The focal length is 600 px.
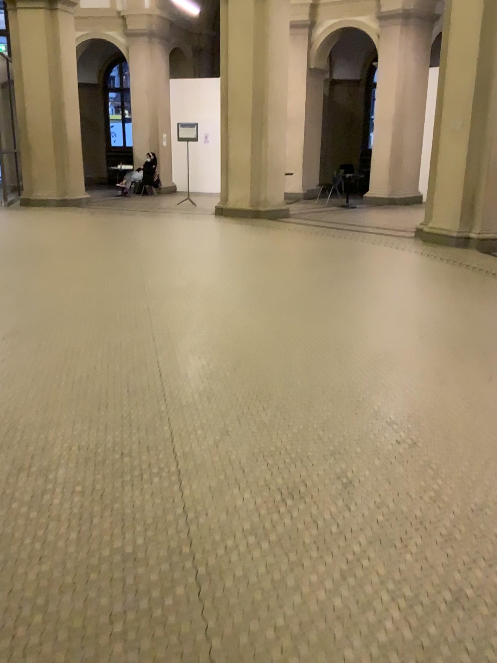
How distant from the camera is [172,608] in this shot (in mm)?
1853

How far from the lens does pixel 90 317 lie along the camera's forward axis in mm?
4733

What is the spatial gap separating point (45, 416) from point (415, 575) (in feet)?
6.48

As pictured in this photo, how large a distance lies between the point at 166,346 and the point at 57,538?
2.09 metres

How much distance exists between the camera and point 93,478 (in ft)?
8.37

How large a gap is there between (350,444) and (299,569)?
939 millimetres

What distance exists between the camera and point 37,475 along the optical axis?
2.56 meters

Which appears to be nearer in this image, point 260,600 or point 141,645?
point 141,645

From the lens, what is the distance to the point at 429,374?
3.75 meters

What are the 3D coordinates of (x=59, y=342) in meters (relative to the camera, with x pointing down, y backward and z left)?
(0.08, -4.18, 1.31)

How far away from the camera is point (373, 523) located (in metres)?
2.28

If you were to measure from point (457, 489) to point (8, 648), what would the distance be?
1.76 m

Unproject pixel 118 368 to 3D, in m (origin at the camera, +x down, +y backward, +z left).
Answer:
(0.23, -3.76, 0.81)

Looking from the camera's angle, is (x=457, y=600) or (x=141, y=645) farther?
(x=457, y=600)

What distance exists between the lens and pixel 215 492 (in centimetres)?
247

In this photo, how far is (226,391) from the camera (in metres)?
3.45

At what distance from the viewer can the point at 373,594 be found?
1.92 meters

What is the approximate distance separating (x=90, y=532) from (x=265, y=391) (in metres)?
1.47

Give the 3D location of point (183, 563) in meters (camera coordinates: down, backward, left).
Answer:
(0.78, -2.05, 0.22)

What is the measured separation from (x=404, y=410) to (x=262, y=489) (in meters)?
1.10
